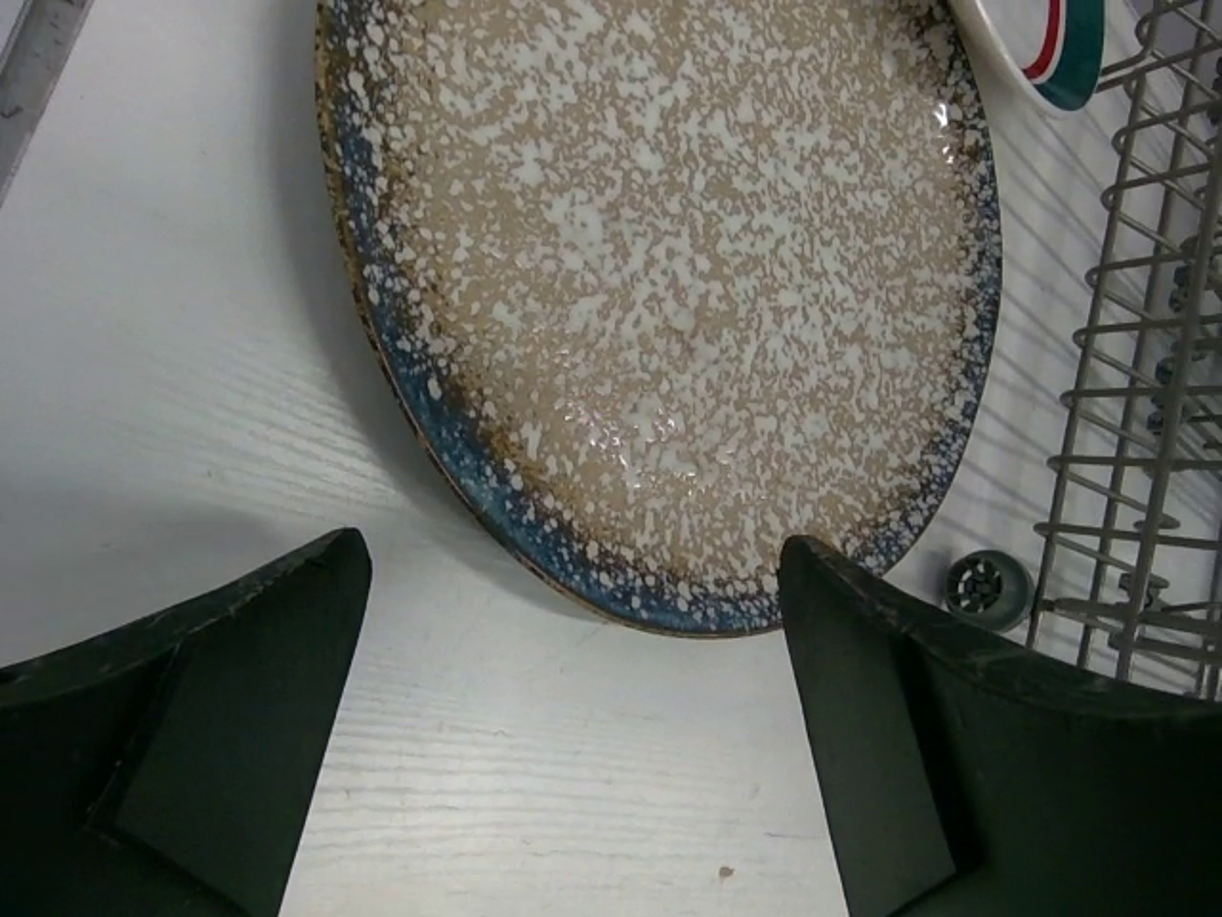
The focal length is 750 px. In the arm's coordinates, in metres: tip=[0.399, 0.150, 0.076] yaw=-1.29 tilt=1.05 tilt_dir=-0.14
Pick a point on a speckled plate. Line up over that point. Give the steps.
Speckled plate: at (673, 247)
Where the gripper would land: (444, 533)
Gap right in the image ~ 0.070 m
Gap up in the image ~ 0.087 m
Image right, in the arm's axes = (cos(yaw), sin(yaw)) = (cos(-1.29), sin(-1.29)) = (0.277, -0.961)
Image up, in the arm's axes = (-sin(yaw), cos(yaw)) = (0.961, 0.277)
Move = gap right * image right + gap up * image up = 0.070 * (0.277, -0.961) + 0.087 * (0.961, 0.277) = (0.103, -0.043) m
Goal = tip + move = (0.399, 0.150) + (0.103, -0.043) = (0.502, 0.107) m
Distance to move = sqrt(0.103**2 + (-0.043)**2) = 0.112 m
Lined up before the move (within 0.02 m)? 0.112 >= 0.02, so no
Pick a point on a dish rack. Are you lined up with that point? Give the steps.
Dish rack: at (1104, 524)
Where the gripper would land: (444, 533)
Gap right in the image ~ 0.370 m
Gap up in the image ~ -0.006 m
Image right, in the arm's axes = (cos(yaw), sin(yaw)) = (cos(-1.29), sin(-1.29)) = (0.277, -0.961)
Image up, in the arm's axes = (-sin(yaw), cos(yaw)) = (0.961, 0.277)
Move = gap right * image right + gap up * image up = 0.370 * (0.277, -0.961) + (-0.006) * (0.961, 0.277) = (0.097, -0.357) m
Goal = tip + move = (0.399, 0.150) + (0.097, -0.357) = (0.496, -0.207) m
Distance to move = sqrt(0.097**2 + (-0.357)**2) = 0.370 m
Lined up (within 0.02 m)? 0.370 >= 0.02, so no
